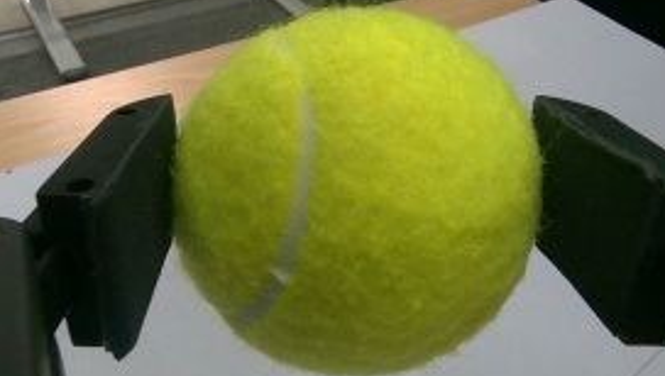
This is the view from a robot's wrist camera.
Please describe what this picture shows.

The picture shows a fuzzy yellow-green tennis ball positioned between two black gripper jaws, with a white surface and a strip of wood-coloured surface behind it.

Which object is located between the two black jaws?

A tennis ball

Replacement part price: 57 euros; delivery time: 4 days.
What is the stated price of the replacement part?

The stated price of the replacement part is 57 euros.

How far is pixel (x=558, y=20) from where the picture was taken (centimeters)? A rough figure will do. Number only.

57

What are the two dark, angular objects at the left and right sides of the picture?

Gripper jaws

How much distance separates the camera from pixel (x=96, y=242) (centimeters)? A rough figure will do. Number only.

8

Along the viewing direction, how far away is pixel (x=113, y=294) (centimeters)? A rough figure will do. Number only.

8

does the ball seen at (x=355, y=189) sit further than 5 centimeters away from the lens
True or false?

true

